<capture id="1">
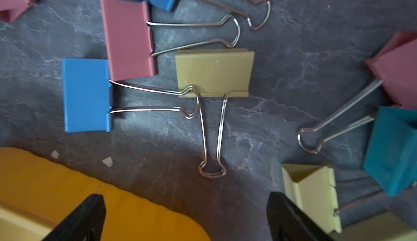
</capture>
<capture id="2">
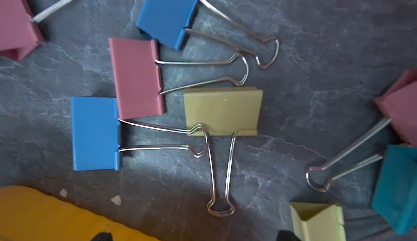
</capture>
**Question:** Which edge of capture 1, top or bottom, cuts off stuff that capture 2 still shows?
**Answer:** Top

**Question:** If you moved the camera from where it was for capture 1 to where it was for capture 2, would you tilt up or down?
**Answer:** Up

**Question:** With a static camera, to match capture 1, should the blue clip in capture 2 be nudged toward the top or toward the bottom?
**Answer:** Toward the top

